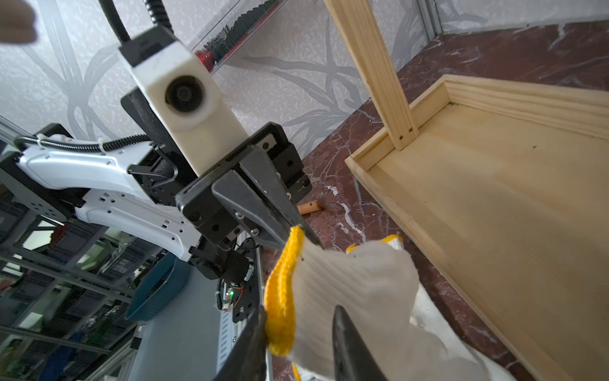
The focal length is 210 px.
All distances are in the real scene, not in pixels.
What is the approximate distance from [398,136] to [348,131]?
0.679 ft

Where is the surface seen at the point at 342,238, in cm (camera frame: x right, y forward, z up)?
(8.3, 39.9, -8.2)

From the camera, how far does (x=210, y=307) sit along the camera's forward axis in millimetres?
533

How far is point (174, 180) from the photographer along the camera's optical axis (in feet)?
0.781

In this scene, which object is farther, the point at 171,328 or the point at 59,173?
the point at 171,328

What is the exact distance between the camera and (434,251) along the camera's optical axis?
0.239 meters

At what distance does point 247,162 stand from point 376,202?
0.306 meters

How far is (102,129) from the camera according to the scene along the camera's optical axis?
0.589m

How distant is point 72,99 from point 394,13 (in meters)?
0.882

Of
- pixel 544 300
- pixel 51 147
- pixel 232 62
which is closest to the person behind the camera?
pixel 544 300

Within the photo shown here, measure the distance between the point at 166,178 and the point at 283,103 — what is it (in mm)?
486

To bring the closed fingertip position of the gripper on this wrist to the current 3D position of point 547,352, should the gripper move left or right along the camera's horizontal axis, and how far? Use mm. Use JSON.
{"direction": "right", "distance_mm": 213}

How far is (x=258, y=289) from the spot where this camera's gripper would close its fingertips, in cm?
40.2

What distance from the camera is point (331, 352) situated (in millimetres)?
92

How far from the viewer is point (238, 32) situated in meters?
0.496

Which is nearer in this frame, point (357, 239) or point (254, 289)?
point (357, 239)

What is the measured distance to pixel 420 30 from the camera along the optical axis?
630mm

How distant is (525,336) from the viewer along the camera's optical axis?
0.164 meters

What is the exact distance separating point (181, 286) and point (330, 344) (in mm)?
725

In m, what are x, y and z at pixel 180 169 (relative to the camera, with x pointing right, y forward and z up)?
(-0.131, 0.240, 0.023)

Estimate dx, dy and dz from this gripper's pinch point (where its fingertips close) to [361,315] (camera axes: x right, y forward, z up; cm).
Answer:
(3.2, 1.3, -0.8)

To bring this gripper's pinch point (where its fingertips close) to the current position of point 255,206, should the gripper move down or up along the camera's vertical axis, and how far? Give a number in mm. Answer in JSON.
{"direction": "up", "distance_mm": 42}

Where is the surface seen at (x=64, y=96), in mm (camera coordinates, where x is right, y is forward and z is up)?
(-587, 537, 224)

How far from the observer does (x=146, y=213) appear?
1.287 feet

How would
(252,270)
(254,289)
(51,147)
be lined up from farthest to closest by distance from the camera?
(252,270) > (254,289) > (51,147)

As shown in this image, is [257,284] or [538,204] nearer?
[538,204]

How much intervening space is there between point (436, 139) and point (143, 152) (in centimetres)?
46.1
